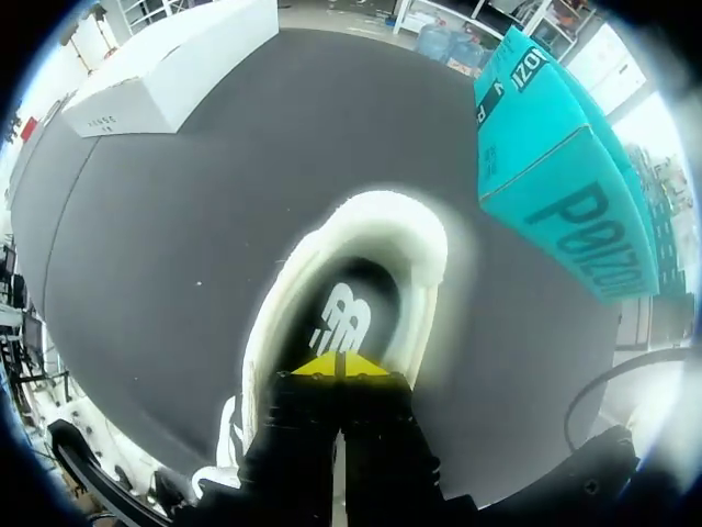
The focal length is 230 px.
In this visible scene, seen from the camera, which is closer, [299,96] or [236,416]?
[236,416]

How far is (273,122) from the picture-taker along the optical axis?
205mm

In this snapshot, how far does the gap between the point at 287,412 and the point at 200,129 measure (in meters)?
0.289

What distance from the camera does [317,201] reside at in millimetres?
193

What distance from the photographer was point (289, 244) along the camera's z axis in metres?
0.184

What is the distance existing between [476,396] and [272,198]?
0.273m

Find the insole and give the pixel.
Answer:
(346, 313)

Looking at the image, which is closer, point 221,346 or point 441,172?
point 221,346

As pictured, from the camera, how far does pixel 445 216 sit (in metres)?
0.204

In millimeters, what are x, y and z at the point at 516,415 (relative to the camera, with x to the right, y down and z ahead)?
(207, 180, 176)

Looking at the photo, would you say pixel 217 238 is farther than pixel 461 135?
No

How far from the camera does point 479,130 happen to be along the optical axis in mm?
227

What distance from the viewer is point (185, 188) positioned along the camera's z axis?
18.4 centimetres

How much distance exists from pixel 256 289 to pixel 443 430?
22.0cm

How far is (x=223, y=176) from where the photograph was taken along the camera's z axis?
7.46 inches

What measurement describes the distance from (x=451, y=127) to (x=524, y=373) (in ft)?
1.017

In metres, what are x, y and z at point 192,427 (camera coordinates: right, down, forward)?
(-0.145, 0.155, 0.145)

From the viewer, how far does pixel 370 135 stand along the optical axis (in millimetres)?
212
